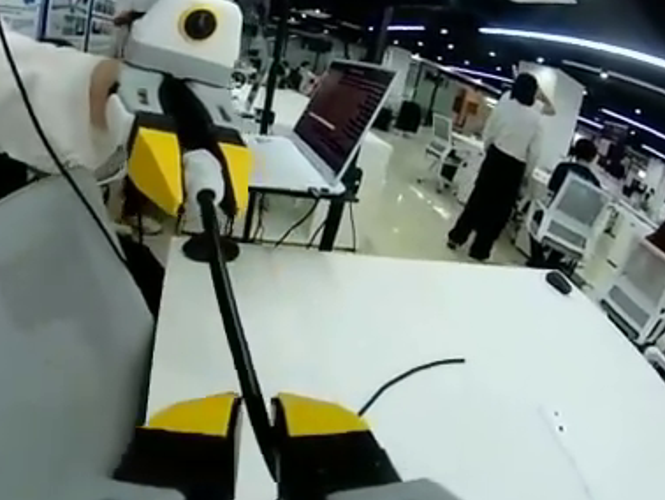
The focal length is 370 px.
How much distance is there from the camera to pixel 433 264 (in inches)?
34.24

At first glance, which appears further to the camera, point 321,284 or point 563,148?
point 563,148

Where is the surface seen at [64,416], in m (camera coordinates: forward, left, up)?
(0.236, 0.224, -0.152)

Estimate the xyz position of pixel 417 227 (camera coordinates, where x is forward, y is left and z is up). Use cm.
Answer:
(331.2, -78.1, 19.2)

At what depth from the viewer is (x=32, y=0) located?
1274 mm

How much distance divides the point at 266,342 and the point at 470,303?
1.525 feet

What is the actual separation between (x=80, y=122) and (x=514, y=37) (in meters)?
6.46

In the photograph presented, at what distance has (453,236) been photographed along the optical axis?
2.93 metres

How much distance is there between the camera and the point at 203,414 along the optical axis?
0.09 meters

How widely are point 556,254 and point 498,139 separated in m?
1.07

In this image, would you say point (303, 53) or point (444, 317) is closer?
point (444, 317)

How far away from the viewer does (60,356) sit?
0.26 m

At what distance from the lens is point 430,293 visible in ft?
2.46

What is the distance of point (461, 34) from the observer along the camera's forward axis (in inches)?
196.74

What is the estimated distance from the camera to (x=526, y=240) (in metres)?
3.42

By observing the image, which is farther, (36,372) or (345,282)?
(345,282)

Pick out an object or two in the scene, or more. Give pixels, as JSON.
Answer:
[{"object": "black cable", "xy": [229, 300]}]

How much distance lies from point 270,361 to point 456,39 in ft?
20.29
